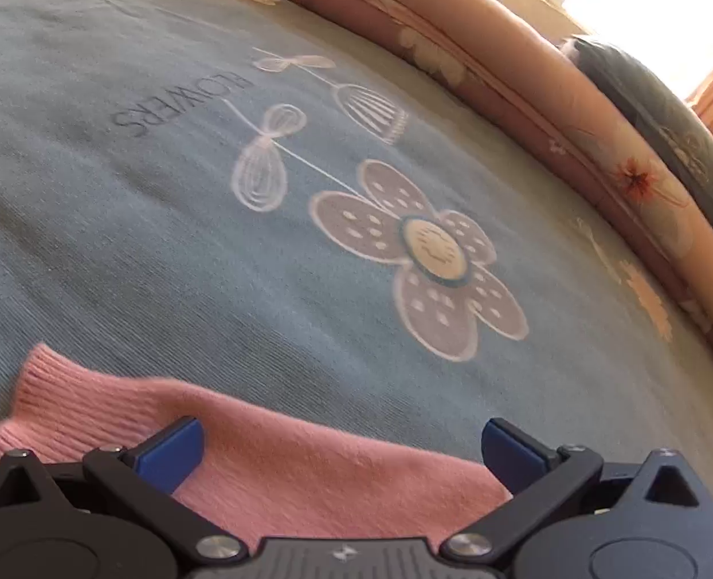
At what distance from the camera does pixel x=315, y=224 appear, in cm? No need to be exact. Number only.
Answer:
25
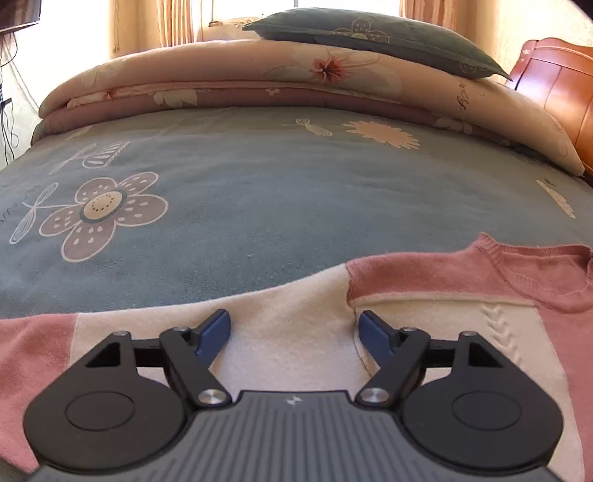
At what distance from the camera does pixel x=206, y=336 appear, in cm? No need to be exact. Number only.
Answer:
11
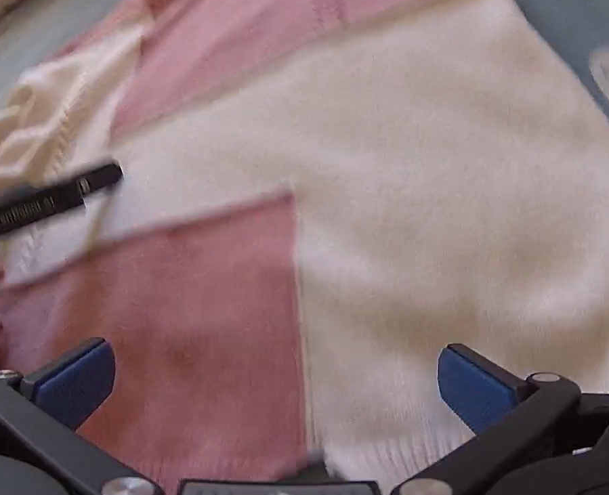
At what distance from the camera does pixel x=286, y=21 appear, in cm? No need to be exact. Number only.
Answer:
31
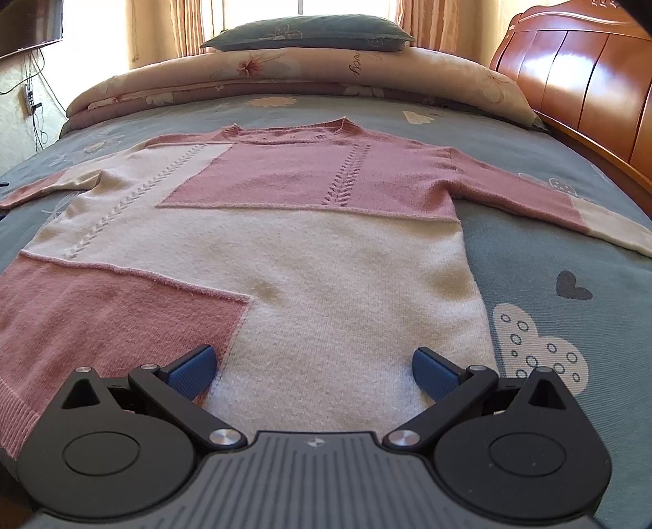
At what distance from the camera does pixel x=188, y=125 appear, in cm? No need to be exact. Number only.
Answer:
55
